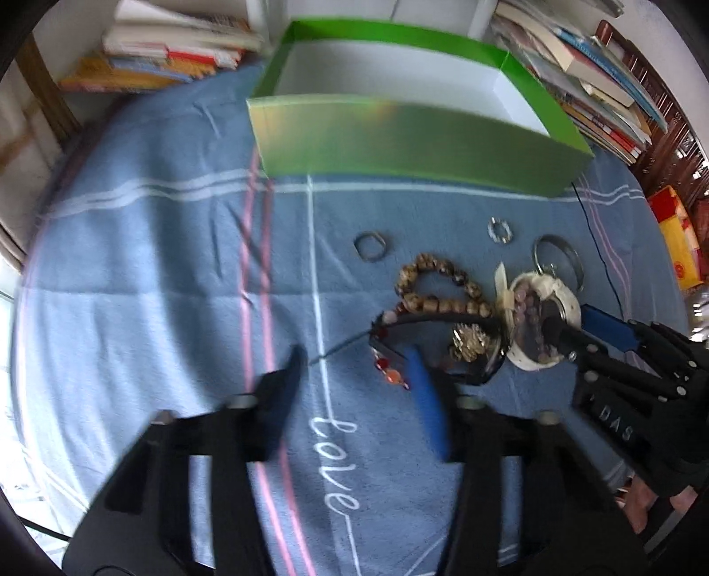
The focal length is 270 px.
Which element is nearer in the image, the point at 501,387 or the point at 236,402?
the point at 236,402

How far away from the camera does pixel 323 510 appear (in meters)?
0.118

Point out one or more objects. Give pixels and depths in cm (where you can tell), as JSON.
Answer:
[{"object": "black band", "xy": [443, 321]}, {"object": "gold trinket", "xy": [471, 340], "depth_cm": 14.3}]

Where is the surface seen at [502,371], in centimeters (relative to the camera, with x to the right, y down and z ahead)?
(9.8, 6.0, 15.5)

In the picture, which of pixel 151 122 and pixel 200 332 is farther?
pixel 151 122

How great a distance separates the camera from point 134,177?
18.4 centimetres

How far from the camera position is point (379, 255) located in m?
0.176

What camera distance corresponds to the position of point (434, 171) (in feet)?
0.629

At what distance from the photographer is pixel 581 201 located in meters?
0.218

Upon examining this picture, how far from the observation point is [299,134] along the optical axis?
154mm

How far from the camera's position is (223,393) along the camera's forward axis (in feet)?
0.453

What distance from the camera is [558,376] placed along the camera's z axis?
0.155 metres

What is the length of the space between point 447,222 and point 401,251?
0.046 metres

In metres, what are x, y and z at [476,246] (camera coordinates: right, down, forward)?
(0.090, -0.026, 0.186)

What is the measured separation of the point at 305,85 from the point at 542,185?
26.1 cm

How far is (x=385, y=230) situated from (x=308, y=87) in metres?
0.196

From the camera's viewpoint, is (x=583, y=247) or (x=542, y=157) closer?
(x=542, y=157)

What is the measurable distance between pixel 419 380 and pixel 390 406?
6.1cm
